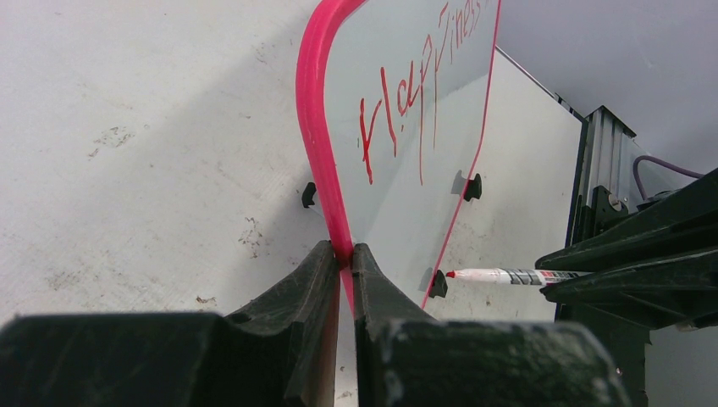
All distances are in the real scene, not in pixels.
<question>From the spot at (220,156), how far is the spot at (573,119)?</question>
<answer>approximately 24.2 in</answer>
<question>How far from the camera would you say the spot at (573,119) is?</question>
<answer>approximately 25.7 in</answer>
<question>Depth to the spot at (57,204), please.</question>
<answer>approximately 10.5 in</answer>
